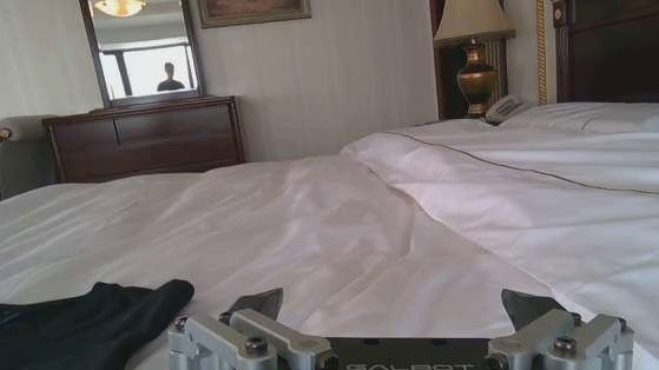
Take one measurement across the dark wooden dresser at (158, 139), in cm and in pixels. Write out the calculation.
Actual size ≈ 114.4 cm
Edge pixels: (55, 152), (239, 129)
Size in the image = √((239 - 55)² + (152 - 129)²) = 185 px
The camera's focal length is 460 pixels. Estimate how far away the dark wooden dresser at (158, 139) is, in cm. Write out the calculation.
Distance = focal length × actual size / size in the image = 460 × 114.4 / 185 = 284.5 cm
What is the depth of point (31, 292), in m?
0.62
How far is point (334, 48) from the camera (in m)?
3.58
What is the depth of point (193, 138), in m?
3.03
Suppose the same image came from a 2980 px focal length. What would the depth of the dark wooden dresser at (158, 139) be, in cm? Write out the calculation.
Distance = focal length × actual size / size in the image = 2980 × 114.4 / 185 = 1842.8 cm
